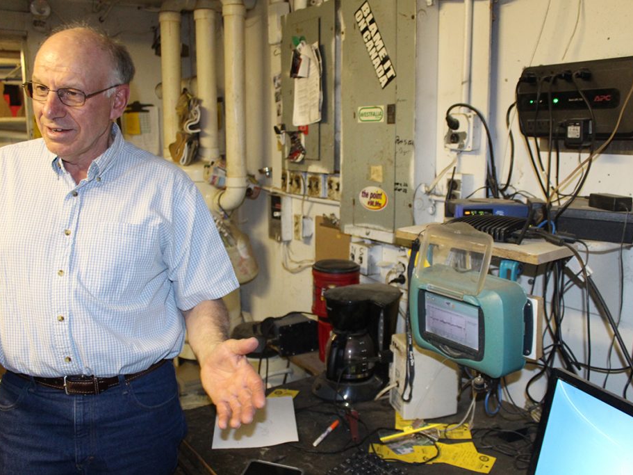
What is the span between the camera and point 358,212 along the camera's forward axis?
97.8 inches

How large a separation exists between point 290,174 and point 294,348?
44.5 inches

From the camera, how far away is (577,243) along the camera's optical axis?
4.83 feet

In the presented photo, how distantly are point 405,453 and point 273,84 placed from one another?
2.15 meters

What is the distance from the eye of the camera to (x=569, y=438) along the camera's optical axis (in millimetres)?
1179

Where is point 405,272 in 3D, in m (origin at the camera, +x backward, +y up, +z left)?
(-2.33, -0.14, -0.35)

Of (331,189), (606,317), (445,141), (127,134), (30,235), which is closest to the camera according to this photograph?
(30,235)

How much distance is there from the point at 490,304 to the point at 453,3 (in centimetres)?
116

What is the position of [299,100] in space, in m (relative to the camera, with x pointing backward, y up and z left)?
(-2.80, 0.64, 0.08)

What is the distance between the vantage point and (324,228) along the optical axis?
2.89 m

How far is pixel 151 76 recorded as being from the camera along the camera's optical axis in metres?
3.91

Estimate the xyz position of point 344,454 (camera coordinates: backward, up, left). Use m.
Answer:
(-1.59, -0.58, -0.07)

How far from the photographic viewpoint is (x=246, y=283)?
360 centimetres

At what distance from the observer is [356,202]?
97.6 inches

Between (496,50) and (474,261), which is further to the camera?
(496,50)

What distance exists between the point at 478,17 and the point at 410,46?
262 millimetres

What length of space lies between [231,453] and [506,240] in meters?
0.91

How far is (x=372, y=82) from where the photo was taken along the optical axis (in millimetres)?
2282

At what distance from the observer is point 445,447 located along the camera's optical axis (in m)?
1.62

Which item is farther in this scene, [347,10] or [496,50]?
[347,10]

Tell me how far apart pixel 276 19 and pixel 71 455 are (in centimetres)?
227

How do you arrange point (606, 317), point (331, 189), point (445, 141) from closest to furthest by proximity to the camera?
point (606, 317) → point (445, 141) → point (331, 189)
